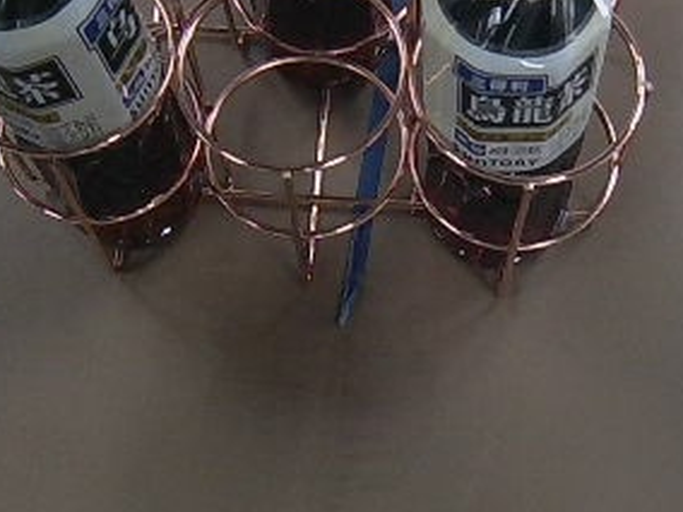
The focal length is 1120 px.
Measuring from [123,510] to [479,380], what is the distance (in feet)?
0.54

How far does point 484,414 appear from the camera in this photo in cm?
48.6

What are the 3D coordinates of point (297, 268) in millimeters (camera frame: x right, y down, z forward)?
(-20, 6, 518)

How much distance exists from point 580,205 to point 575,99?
14.6 cm

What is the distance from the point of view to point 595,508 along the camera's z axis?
0.47 metres

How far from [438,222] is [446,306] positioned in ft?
0.13

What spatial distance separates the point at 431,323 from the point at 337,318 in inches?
1.67

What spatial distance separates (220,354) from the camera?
50.3 cm

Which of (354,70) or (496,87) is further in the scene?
(354,70)

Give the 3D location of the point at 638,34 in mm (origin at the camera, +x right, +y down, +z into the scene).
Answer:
(146, -108, 557)

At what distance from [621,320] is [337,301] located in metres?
0.13

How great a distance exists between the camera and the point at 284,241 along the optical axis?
524 millimetres

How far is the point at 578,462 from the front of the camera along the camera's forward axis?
1.560 ft

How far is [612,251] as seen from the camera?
0.51 m

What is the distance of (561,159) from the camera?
1.382 feet

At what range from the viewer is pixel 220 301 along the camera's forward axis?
513 mm

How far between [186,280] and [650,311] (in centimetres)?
21.2

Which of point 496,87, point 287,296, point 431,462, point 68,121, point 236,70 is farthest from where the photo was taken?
point 236,70

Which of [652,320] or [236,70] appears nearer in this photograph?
[652,320]

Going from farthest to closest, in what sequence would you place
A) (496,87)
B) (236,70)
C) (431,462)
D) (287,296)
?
(236,70), (287,296), (431,462), (496,87)

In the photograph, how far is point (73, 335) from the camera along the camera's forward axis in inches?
20.11

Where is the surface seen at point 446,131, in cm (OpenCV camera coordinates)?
(3.8, -4.5, 40.7)

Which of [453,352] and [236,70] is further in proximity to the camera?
[236,70]
